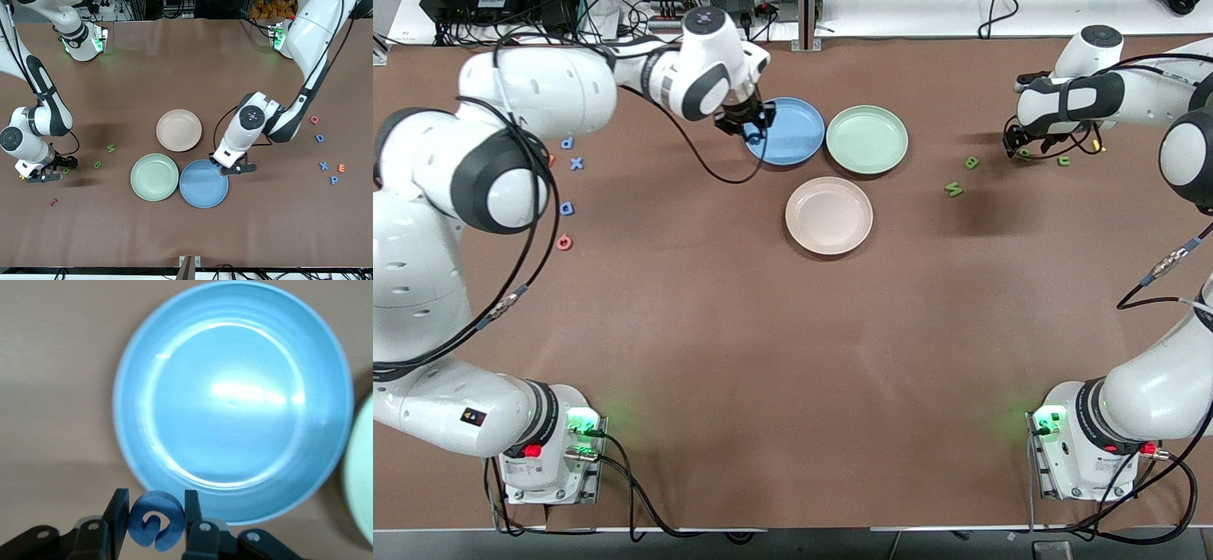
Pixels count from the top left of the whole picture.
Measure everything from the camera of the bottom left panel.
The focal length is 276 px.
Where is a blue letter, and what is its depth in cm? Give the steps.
Position in the image: (152, 521)
Edge pixels: (148, 546), (166, 493)
Apparent size = sqrt((166 - 148)^2 + (546 - 493)^2) = 56 px
Physical size ≈ 3.1 cm
Depth = focal length * physical size / apparent size = 276 * 3.1 / 56 = 15.3 cm
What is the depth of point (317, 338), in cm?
23.3
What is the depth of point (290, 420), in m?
0.248
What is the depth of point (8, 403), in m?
0.224
